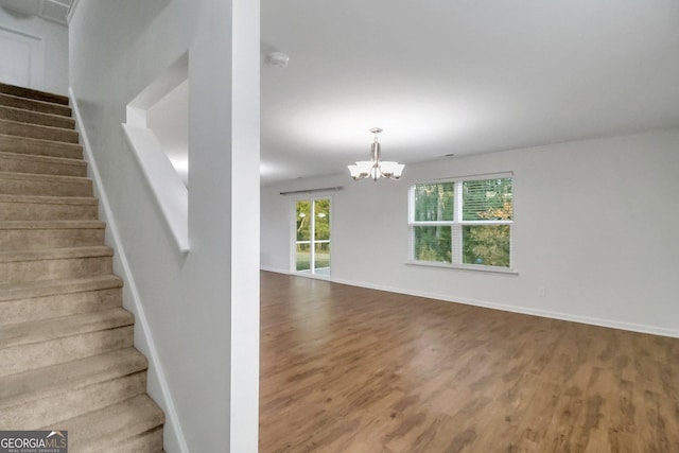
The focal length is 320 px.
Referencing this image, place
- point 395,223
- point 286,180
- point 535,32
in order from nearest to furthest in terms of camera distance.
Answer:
point 535,32 → point 395,223 → point 286,180

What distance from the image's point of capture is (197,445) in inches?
49.1

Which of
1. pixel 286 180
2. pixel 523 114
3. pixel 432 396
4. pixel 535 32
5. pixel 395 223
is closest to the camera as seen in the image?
pixel 535 32

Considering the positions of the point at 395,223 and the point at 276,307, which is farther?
the point at 395,223

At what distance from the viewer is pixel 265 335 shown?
3.58m

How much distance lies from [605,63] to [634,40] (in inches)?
11.2

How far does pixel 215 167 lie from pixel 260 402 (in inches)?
71.2

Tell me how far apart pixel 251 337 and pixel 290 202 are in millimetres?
7352

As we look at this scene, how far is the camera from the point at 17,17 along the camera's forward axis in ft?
14.1

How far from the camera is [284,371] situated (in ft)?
8.92

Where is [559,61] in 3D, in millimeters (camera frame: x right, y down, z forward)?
(1542, -1159, 2223)

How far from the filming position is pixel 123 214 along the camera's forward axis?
192 cm

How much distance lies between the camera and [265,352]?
3.11 metres

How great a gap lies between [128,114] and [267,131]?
85.3 inches

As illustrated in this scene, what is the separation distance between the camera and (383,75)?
2463 millimetres

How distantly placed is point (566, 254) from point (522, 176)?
1.25 m

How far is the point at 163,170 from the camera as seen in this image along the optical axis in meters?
1.61

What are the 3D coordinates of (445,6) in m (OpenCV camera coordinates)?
(0.56, -1.16, 1.68)

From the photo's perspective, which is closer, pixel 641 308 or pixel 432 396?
pixel 432 396

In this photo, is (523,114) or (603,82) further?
(523,114)

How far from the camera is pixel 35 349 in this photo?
142 centimetres

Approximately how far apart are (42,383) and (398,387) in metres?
2.13

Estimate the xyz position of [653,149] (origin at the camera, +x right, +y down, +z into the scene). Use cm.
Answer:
(380, -94, 385)
